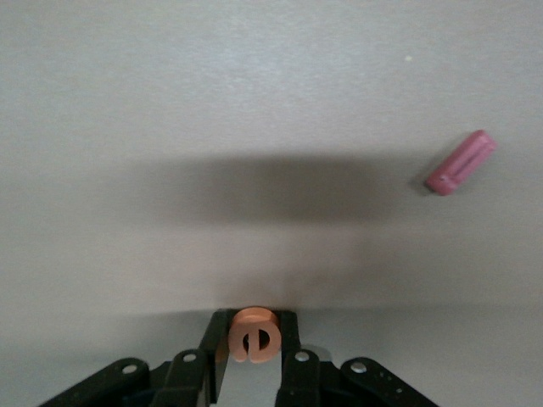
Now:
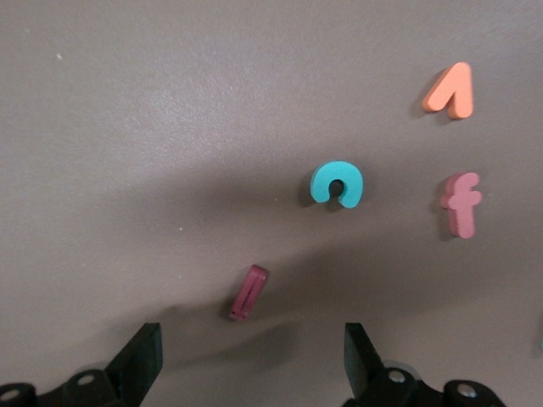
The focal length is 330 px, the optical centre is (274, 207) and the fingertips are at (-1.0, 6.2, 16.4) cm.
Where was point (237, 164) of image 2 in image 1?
out of view
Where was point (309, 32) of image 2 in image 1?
out of view
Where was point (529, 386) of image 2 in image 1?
out of view
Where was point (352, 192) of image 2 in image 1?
out of view
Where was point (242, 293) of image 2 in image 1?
[459, 159]
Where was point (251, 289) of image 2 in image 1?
[473, 156]
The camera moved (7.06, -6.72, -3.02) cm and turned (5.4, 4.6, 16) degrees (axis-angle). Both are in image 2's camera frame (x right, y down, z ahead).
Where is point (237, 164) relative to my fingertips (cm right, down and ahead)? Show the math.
Same point in image 1: out of view, so can't triangulate
Depth ≈ 15.8 cm
Right of the camera = (x - centre x) * depth / focal length = (237 - 274) * 15.8 / 330 = -1.8 cm
Down from the camera = (y - centre y) * depth / focal length = (164 - 207) * 15.8 / 330 = -2.1 cm
From the fingertips = (right, down, depth) - fingertips = (-1.8, -2.1, 15.8) - (-1.0, 6.2, 16.4) = (-0.8, -8.3, -0.6) cm
Between the fingers? no
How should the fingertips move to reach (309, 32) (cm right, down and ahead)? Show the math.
Same point in image 1: out of view, so can't triangulate
Depth ≈ 15.2 cm
Right of the camera = (x - centre x) * depth / focal length = (309 - 274) * 15.2 / 330 = 1.6 cm
Down from the camera = (y - centre y) * depth / focal length = (32 - 207) * 15.2 / 330 = -8.1 cm
From the fingertips = (right, down, depth) - fingertips = (1.6, -8.1, 15.2) - (-1.0, 6.2, 16.4) = (2.6, -14.3, -1.2) cm
Between the fingers? no
